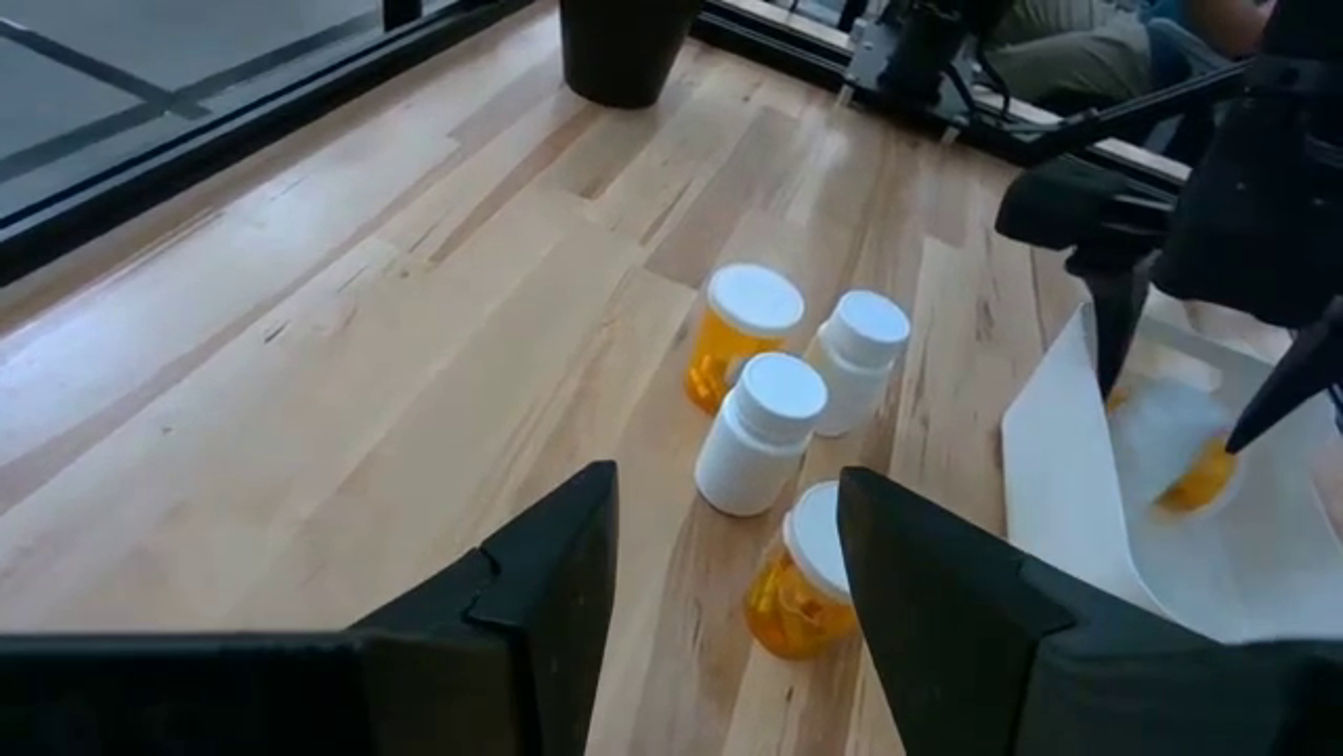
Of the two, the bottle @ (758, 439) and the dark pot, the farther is the dark pot.
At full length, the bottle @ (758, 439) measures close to 75 mm.
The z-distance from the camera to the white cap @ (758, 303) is 315 mm.
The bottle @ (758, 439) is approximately 38 mm in width.
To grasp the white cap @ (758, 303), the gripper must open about 45 mm.
